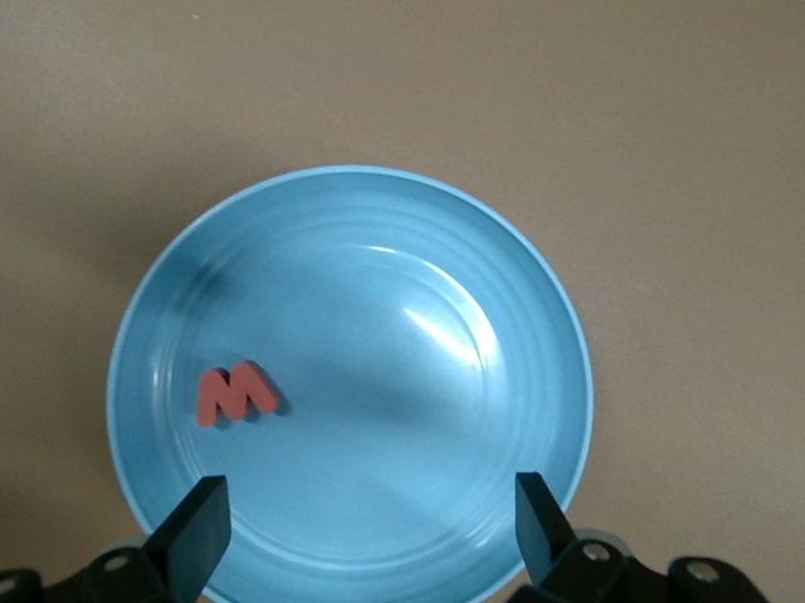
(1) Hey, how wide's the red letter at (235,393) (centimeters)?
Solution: 2.1 centimeters
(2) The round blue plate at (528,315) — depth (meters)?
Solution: 0.212 meters
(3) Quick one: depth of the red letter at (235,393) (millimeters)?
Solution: 208 millimeters
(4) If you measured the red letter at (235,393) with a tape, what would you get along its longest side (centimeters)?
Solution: 3.2 centimeters
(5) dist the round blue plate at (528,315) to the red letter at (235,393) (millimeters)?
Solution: 131 millimeters
